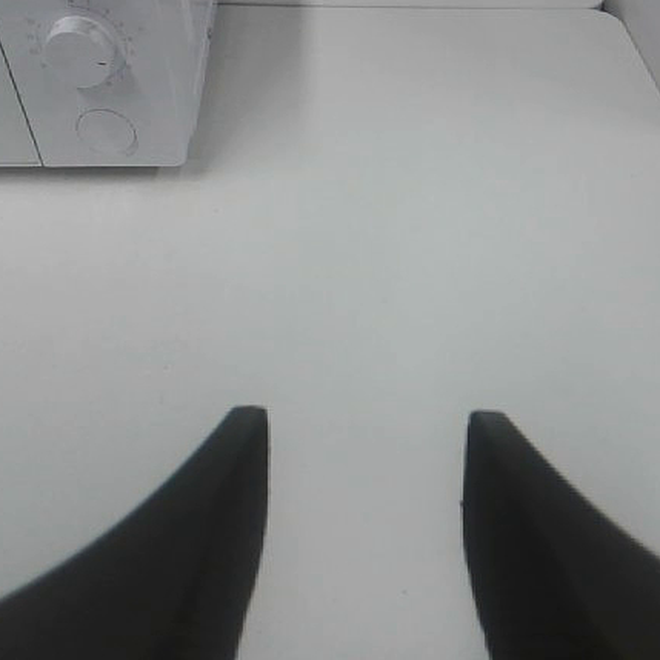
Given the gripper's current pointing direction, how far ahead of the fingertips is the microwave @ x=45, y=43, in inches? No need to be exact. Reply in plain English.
It's 14in.
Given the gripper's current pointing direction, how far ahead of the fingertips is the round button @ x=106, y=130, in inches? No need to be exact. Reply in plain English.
It's 15in.
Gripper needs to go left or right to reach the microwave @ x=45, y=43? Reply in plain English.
Should be left.
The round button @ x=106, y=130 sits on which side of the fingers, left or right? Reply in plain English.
My answer: left.
